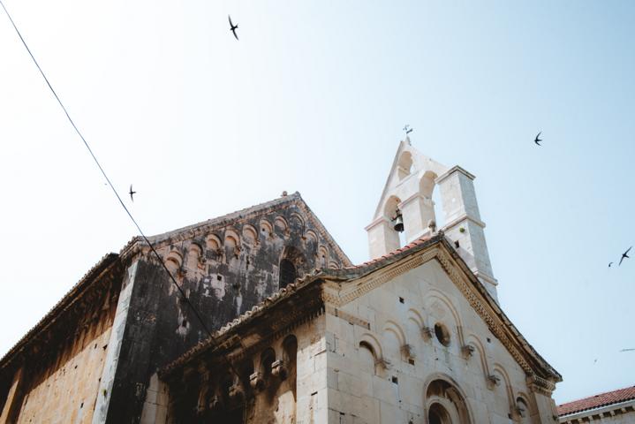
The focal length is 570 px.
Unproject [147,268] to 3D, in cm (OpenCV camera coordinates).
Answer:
(-396, 132, 1325)

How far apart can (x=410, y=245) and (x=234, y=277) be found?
5.23 m

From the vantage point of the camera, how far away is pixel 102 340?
13.3 metres

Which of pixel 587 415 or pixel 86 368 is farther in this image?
pixel 587 415

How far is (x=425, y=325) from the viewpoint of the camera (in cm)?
1078

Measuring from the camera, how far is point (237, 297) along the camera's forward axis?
47.7 feet

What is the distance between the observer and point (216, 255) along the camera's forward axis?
48.3ft

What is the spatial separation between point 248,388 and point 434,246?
474 centimetres

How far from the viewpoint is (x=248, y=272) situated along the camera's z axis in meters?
15.1

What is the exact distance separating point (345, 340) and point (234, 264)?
6.39 metres

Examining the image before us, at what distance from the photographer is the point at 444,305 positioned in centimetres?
1170

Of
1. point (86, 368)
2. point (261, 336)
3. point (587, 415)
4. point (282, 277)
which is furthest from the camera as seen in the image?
point (587, 415)

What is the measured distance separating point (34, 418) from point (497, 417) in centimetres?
1208

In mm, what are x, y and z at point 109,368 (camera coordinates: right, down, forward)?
(-4382, 3296, 11977)

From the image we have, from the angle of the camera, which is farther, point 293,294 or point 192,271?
point 192,271

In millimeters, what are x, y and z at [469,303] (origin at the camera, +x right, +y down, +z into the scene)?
(3285, 1977, 12320)

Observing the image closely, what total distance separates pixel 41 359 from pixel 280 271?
7.72m

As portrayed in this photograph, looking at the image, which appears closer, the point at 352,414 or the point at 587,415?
the point at 352,414

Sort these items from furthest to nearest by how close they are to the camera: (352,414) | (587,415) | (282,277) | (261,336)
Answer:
(587,415), (282,277), (261,336), (352,414)

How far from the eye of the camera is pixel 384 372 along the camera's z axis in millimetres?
9438

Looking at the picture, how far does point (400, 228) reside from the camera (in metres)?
17.8

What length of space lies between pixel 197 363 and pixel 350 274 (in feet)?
13.3

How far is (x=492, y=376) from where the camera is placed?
1148 centimetres
